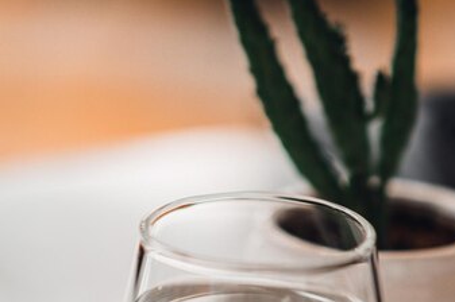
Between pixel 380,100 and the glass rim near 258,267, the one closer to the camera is the glass rim near 258,267.
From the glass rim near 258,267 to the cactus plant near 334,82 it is 13.5 cm.
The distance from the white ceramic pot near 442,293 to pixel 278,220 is 7.1 cm.
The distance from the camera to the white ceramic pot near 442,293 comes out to 61.1 cm.
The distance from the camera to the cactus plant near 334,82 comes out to 61.3 cm.
